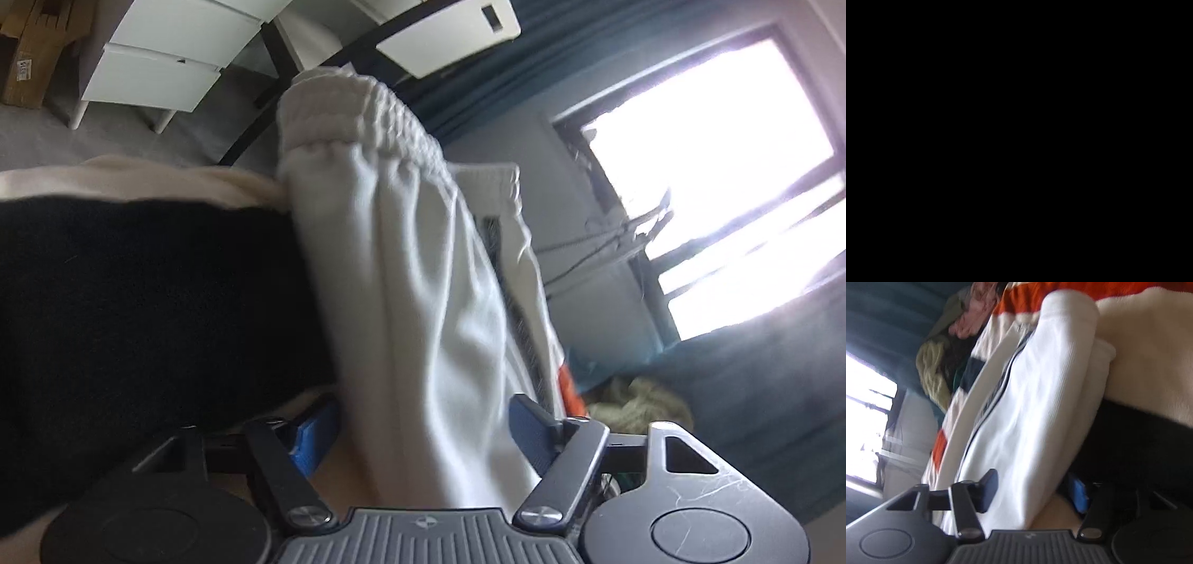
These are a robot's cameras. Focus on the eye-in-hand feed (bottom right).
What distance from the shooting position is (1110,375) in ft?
0.485

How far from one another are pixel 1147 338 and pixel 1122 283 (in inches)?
3.48

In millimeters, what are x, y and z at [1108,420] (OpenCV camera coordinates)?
(63, -1, 139)

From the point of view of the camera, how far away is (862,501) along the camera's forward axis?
1.411 m

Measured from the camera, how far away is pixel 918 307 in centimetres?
125.6

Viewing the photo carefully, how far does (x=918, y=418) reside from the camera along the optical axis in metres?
1.529

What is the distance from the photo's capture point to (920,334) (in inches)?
51.72

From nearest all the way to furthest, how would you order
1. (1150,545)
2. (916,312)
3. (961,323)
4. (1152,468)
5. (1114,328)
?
(1150,545) → (1152,468) → (1114,328) → (961,323) → (916,312)

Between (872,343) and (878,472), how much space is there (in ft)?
3.644

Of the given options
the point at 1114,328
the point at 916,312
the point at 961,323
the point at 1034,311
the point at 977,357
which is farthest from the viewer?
the point at 916,312

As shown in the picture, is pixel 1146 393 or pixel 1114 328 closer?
pixel 1146 393

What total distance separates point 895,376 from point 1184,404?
1603 millimetres

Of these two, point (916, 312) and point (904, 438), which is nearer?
point (916, 312)

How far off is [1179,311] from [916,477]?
6.217 feet

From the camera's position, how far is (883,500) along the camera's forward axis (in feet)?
5.034

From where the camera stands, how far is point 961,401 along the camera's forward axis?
1.559 ft

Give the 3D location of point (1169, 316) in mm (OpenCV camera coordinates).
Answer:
(109, -80, 108)

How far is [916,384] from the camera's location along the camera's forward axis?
1.368 metres

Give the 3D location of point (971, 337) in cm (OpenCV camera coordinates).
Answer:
(-27.6, -48.0, 108.8)

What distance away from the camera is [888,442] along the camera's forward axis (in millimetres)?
1416

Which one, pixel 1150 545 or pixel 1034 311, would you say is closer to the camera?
pixel 1150 545

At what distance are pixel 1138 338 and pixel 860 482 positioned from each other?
7.228 feet

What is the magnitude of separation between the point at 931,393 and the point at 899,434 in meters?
0.581
